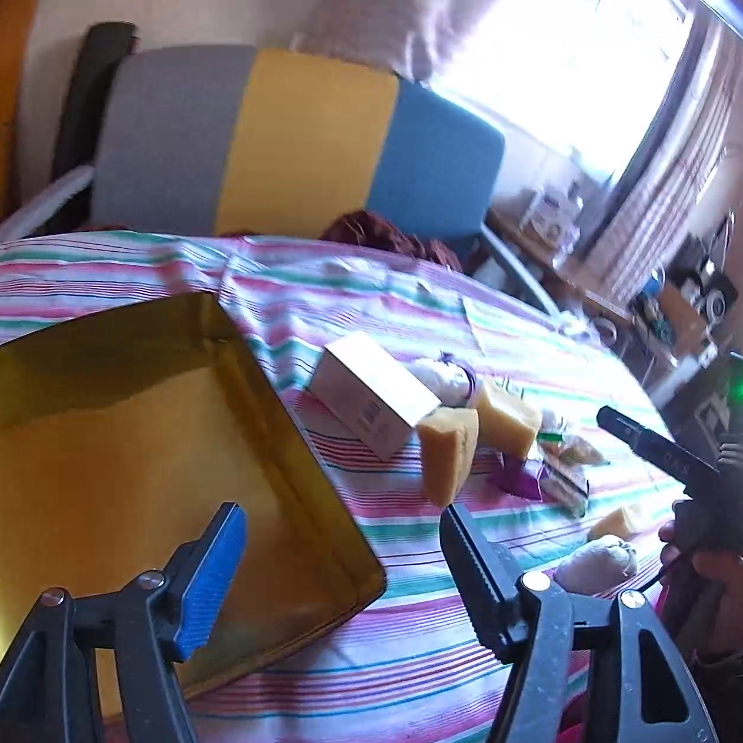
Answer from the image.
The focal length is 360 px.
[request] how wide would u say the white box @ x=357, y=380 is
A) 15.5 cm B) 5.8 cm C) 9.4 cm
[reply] C
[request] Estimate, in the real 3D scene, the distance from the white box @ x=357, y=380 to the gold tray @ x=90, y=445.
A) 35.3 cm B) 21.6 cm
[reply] B
